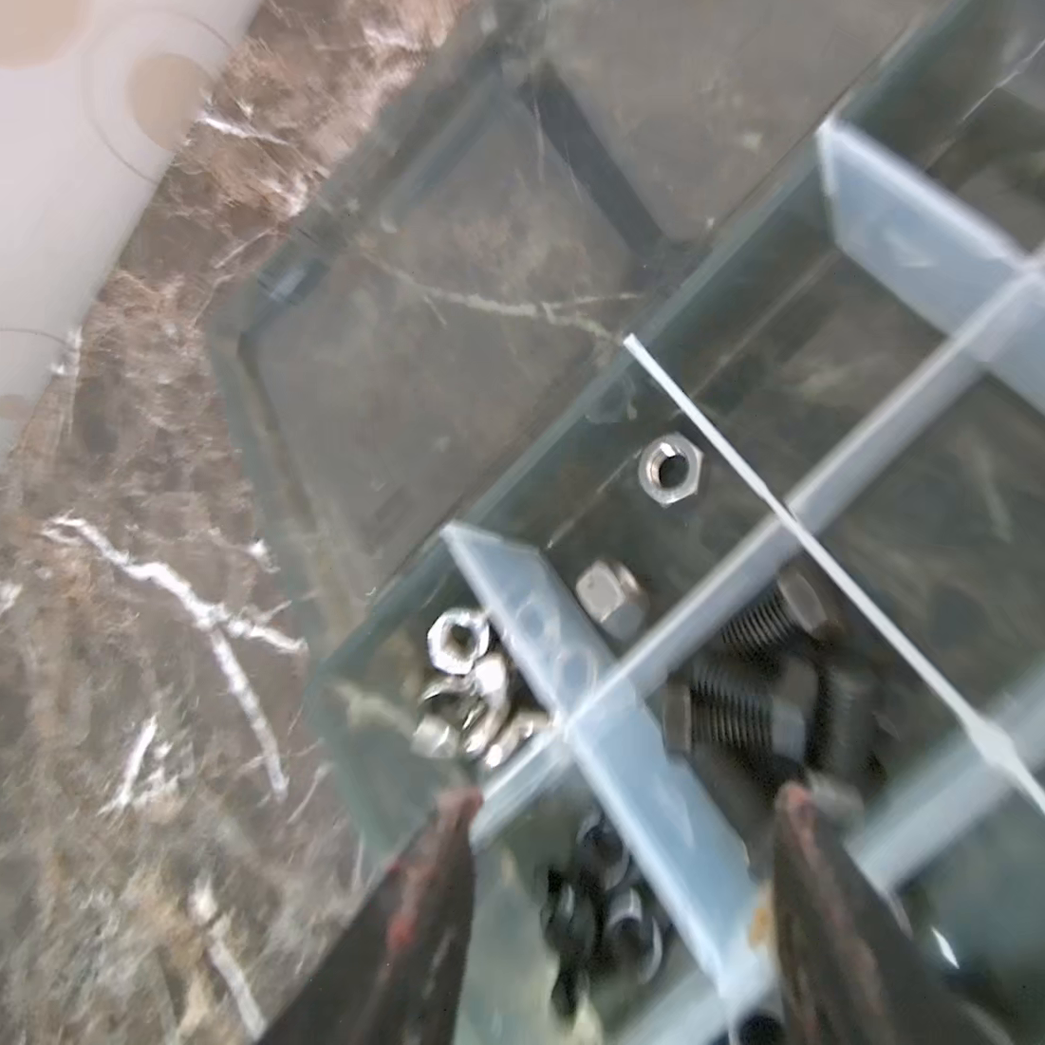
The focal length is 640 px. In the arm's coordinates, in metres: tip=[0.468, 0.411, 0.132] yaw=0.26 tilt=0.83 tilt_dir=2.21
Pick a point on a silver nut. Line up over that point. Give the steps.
Silver nut: pixel (612, 596)
Where the gripper would land: (749, 760)
Offset right in the image: about -0.040 m
Offset up in the image: about 0.044 m
Image right, in the arm's axes = (cos(yaw), sin(yaw)) = (cos(0.26), sin(0.26)) = (0.966, 0.257)
Image up, in the arm's axes = (-sin(yaw), cos(yaw)) = (-0.257, 0.966)
Move = offset right * image right + offset up * image up = -0.040 * (0.966, 0.257) + 0.044 * (-0.257, 0.966) = (-0.050, 0.032) m
New position = tip + move = (0.468, 0.411) + (-0.050, 0.032) = (0.418, 0.443) m
Distance to move = sqrt((-0.050)^2 + 0.032^2) = 0.059 m
Lined up already (within 0.02 m)? 0.059 >= 0.02, so no
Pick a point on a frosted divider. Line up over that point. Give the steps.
Frosted divider: pixel (681, 841)
Where the gripper would land: (749, 760)
Offset right in the image: about -0.012 m
Offset up in the image: about -0.015 m
Image right, in the arm's axes = (cos(yaw), sin(yaw)) = (cos(0.26), sin(0.26)) = (0.966, 0.257)
Image up, in the arm's axes = (-sin(yaw), cos(yaw)) = (-0.257, 0.966)
Move = offset right * image right + offset up * image up = -0.012 * (0.966, 0.257) + (-0.015) * (-0.257, 0.966) = (-0.008, -0.018) m
New position = tip + move = (0.468, 0.411) + (-0.008, -0.018) = (0.460, 0.393) m
Distance to move = sqrt((-0.008)^2 + (-0.018)^2) = 0.01970 m
Lined up already (within 0.02 m)? 0.01970 < 0.02, so yes
